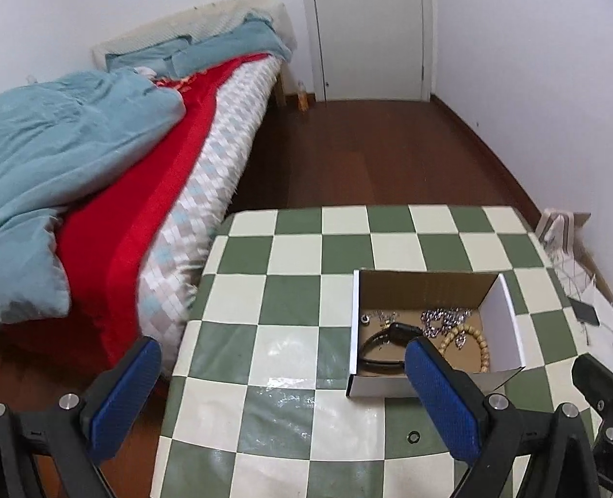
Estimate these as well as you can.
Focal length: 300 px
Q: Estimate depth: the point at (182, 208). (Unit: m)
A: 0.51
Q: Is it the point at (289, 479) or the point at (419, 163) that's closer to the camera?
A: point at (289, 479)
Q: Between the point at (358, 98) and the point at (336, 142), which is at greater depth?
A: point at (358, 98)
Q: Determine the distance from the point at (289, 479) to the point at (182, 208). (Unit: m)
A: 0.47
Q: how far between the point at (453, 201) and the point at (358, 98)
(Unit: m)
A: 1.38
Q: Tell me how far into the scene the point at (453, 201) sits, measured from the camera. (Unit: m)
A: 1.21
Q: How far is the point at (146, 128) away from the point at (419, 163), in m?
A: 1.28
